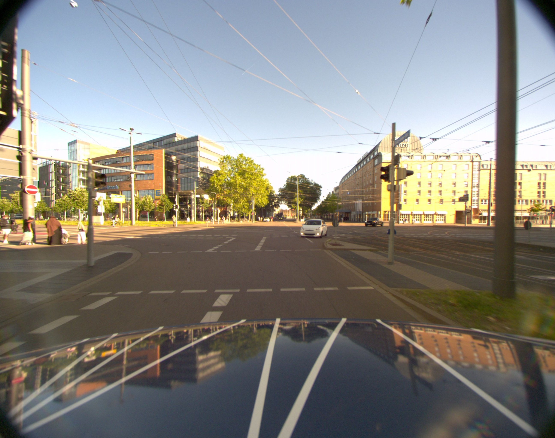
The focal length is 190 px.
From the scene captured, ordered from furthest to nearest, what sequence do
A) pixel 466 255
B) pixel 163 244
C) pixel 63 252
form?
1. pixel 163 244
2. pixel 63 252
3. pixel 466 255

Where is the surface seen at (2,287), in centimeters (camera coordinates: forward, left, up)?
(475, 675, -163)

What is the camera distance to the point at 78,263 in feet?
24.2

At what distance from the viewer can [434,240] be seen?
14.0m

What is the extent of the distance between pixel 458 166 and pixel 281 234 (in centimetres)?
7314

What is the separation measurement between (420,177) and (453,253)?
6577 cm

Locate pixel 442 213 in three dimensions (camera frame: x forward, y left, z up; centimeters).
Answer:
(6223, -5239, 258)

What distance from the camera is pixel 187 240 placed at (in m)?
14.4

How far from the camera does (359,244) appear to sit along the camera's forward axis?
11.6 metres

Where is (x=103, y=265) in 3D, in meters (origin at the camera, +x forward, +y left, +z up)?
(7.25, 6.49, -1.65)

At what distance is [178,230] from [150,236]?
19.7 feet

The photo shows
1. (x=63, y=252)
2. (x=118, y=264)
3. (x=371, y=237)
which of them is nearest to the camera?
(x=118, y=264)

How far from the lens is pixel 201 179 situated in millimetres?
60740

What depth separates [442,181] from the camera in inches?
2432

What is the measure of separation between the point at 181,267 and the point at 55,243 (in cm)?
1042

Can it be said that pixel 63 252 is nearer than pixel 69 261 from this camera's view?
No

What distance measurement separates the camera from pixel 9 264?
707cm

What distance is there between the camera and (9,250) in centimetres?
980

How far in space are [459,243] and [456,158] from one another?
69.3 metres

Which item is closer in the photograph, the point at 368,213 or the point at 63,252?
the point at 63,252

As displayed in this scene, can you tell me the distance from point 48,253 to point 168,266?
23.2 feet

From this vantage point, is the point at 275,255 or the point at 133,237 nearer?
the point at 275,255

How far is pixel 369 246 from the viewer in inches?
431
